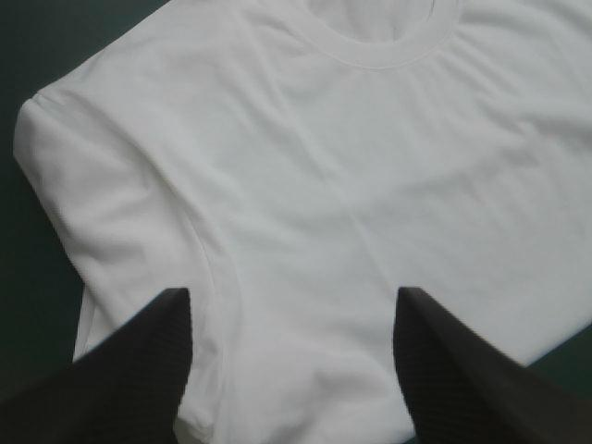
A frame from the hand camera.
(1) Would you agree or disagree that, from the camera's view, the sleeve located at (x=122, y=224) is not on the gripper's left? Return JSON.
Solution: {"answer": "disagree"}
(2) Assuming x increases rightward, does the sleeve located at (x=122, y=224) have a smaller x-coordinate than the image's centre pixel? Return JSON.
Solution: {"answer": "yes"}
